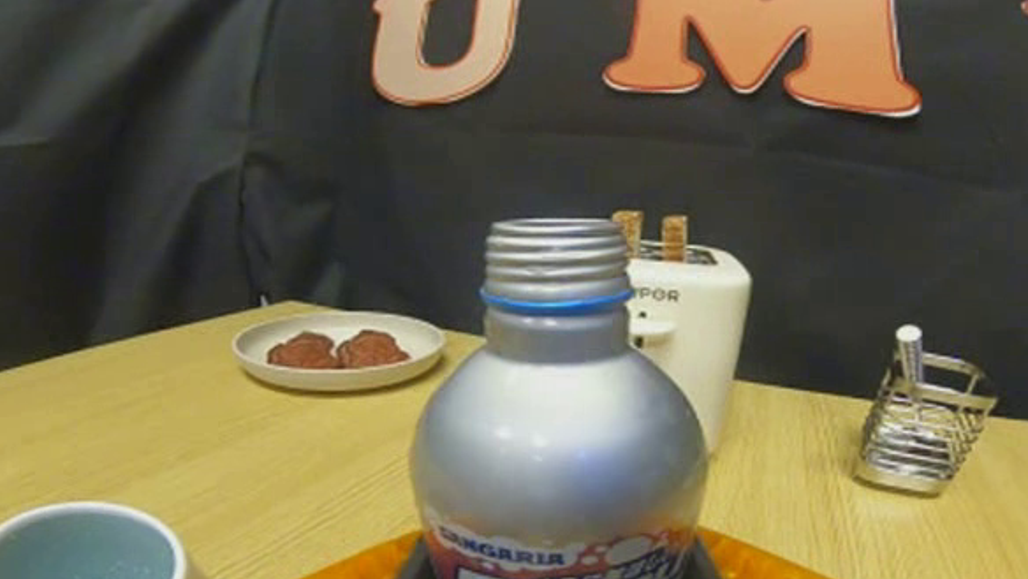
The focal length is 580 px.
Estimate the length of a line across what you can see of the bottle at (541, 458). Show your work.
Real size ≈ 5.9 cm
Edges: (417, 431), (703, 493)
Apparent size = sqrt((703 - 417)^2 + (493 - 431)^2) = 293 px
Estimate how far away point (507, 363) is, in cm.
10.9
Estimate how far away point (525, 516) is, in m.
0.100
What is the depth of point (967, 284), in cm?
48.9
